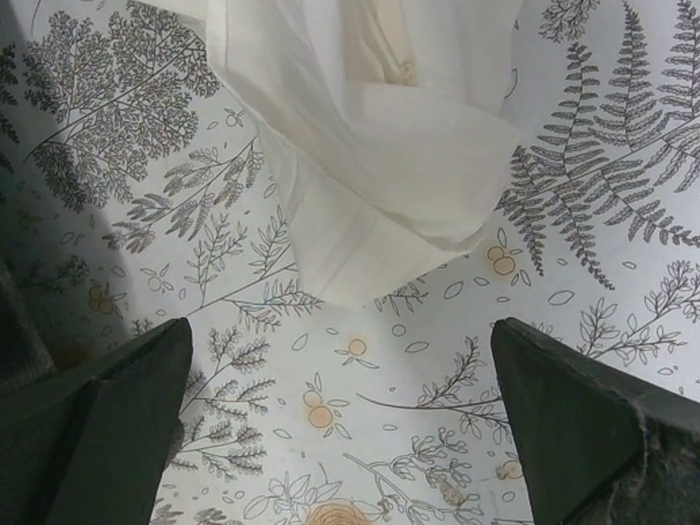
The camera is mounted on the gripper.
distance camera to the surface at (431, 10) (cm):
14.8
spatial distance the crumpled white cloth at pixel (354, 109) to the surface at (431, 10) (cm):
3.5
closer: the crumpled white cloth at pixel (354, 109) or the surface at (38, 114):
crumpled white cloth at pixel (354, 109)
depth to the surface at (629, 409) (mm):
84
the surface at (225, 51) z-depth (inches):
7.9
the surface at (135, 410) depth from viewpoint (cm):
11.1
